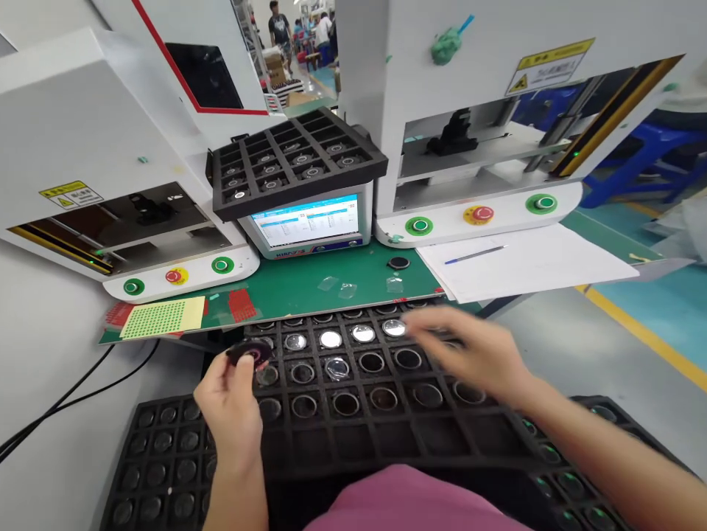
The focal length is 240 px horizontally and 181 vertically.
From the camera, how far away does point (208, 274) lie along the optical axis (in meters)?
0.53

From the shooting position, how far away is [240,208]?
0.38 metres

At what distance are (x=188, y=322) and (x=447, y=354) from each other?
536mm

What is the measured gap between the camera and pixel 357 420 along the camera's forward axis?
0.41 meters

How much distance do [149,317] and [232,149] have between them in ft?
1.97

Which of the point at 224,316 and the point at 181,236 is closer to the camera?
the point at 224,316

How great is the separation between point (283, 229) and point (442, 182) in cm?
40.1

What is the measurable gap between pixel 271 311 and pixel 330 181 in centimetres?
36.7

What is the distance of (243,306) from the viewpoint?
512 mm

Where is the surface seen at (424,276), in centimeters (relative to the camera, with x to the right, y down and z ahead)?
(14.4, 3.3, 56.6)

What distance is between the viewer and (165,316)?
495 millimetres

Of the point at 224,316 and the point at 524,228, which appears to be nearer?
the point at 224,316

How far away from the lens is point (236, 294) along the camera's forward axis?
53.8 centimetres

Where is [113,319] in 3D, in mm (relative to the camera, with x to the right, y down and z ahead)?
(-630, 192, 488)

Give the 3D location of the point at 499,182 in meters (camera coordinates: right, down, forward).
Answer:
(0.311, -0.246, 0.634)

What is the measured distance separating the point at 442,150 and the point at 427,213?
180 millimetres

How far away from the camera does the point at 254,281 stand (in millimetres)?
566

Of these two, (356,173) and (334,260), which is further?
(334,260)

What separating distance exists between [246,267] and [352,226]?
288mm

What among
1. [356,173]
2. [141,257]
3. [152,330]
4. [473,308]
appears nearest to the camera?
[356,173]

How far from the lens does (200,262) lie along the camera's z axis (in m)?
0.52

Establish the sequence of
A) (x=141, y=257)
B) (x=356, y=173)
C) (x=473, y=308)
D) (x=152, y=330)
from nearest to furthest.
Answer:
(x=356, y=173) < (x=152, y=330) < (x=141, y=257) < (x=473, y=308)

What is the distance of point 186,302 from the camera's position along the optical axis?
52.8cm
